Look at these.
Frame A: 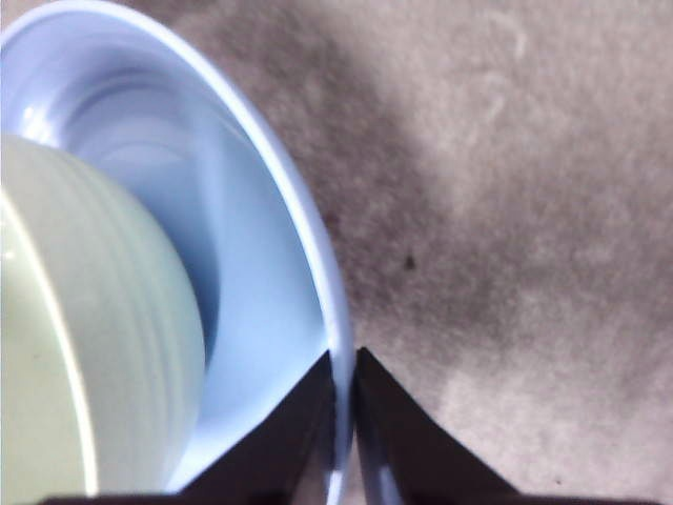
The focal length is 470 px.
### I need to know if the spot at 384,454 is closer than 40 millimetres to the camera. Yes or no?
no

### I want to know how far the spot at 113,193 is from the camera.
130 millimetres

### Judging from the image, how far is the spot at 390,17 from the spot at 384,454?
97 millimetres

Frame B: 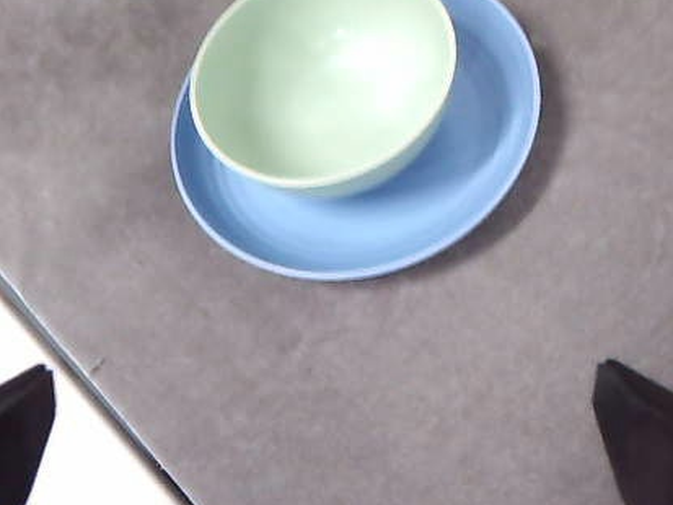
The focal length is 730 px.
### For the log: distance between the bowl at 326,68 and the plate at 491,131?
100 millimetres

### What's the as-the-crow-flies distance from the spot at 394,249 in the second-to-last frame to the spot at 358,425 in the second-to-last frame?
45 millimetres

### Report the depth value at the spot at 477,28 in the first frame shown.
106 millimetres

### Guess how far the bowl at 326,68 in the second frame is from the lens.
410 millimetres

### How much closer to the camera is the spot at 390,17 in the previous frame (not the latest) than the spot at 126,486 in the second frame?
242 millimetres

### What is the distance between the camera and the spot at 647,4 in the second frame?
396 millimetres

